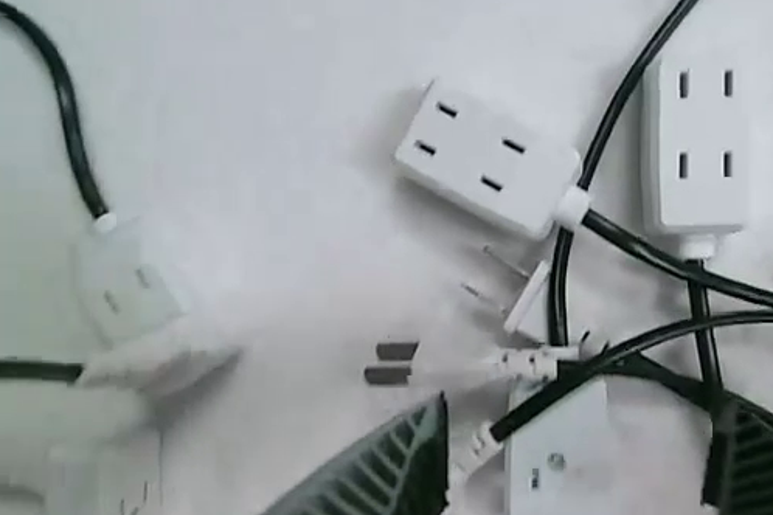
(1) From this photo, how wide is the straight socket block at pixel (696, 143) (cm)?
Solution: Somewhere near 2.7cm.
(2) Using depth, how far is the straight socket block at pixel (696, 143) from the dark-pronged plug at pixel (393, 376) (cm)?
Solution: Best guess: 10.7cm.
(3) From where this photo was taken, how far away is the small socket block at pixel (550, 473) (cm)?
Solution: About 19.4cm from the camera.
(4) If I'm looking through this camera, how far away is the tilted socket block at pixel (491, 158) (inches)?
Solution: I'd say 7.3in.
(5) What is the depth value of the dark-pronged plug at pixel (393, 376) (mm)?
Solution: Close to 206mm.
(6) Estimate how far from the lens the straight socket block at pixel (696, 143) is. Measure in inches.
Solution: Roughly 7.5in from the viewpoint.
